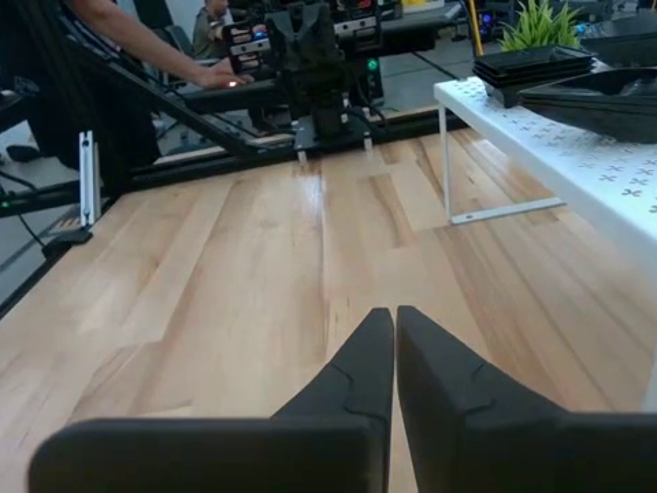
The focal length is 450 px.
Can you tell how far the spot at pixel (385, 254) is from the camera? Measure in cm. about 42.0 cm
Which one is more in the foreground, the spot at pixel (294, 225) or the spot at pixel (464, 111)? the spot at pixel (464, 111)
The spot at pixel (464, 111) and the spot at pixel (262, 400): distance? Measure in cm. about 24.5 cm
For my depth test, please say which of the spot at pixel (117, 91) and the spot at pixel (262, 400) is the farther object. the spot at pixel (117, 91)
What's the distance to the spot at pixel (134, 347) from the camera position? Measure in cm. about 37.7 cm
